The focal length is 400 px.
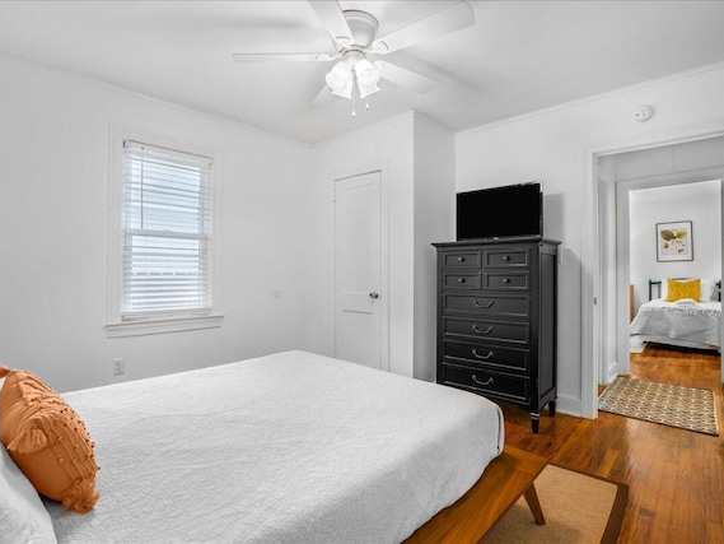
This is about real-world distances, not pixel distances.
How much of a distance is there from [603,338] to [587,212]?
5.61ft

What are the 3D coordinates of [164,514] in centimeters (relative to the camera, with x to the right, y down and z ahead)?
(-47, 58, 95)

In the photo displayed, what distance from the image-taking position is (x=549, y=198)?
135 inches

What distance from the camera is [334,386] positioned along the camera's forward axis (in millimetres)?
1942

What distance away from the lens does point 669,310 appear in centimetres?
581

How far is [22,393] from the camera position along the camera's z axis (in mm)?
1074

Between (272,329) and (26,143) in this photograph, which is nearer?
(26,143)

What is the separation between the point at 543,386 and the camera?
9.96 ft

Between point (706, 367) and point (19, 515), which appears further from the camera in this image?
point (706, 367)

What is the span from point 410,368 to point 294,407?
2.06 meters

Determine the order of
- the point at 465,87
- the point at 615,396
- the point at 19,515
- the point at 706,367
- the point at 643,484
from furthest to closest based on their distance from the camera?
1. the point at 706,367
2. the point at 615,396
3. the point at 465,87
4. the point at 643,484
5. the point at 19,515

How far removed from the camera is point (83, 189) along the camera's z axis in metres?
2.86

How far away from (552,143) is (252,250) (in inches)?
113

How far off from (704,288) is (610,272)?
3453mm

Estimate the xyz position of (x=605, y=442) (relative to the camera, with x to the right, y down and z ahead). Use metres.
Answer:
(1.68, 1.18, 2.78)

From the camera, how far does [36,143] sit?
2667 millimetres

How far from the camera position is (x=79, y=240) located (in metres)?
2.84

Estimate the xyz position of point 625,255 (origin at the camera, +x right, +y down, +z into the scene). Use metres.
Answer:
(2.98, -0.19, 4.55)

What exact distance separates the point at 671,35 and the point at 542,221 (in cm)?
135

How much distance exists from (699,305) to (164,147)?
717 centimetres

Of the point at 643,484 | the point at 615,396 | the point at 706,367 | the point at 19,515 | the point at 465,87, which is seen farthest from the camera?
the point at 706,367

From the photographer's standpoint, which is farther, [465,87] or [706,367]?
[706,367]

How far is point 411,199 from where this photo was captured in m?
3.56
